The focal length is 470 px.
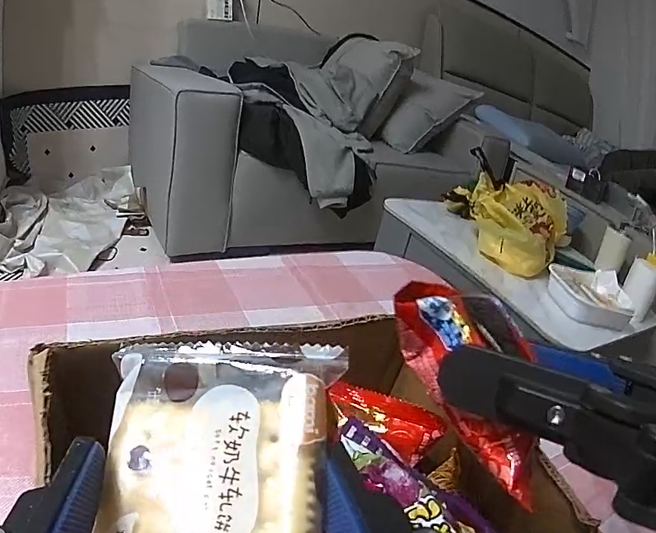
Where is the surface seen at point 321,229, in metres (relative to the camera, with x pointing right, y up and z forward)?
(-0.023, 0.134, 1.713)

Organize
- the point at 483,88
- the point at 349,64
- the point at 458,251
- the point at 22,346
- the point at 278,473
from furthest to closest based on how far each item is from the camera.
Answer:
the point at 483,88 > the point at 349,64 > the point at 458,251 > the point at 22,346 > the point at 278,473

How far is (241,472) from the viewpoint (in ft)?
0.33

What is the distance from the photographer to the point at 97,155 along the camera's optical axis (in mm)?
1979

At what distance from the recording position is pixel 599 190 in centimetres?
157.5

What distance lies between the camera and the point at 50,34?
1.64 metres

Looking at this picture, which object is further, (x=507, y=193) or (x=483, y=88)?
(x=483, y=88)

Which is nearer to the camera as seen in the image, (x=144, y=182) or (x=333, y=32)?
(x=144, y=182)

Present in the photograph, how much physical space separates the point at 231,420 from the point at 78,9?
7.285 ft

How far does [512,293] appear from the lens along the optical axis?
0.98 metres

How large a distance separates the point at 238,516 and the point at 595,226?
1658 millimetres

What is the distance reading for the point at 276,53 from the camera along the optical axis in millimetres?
2136

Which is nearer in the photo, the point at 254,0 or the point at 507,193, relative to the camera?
the point at 507,193

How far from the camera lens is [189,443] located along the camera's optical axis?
0.10m

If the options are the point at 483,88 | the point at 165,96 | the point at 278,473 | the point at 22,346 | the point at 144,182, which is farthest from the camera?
the point at 483,88

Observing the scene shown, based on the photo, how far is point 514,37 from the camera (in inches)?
119.25

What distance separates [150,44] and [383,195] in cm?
126.0

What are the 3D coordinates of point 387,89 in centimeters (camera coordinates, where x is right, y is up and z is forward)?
(29.9, 79.5, 200.8)

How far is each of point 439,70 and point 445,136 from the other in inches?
30.41

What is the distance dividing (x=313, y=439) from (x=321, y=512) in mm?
18

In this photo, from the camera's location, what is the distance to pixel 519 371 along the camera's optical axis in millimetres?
129

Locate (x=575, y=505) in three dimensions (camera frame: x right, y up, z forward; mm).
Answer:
(128, -106, 182)

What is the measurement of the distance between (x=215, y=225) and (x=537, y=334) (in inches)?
41.38
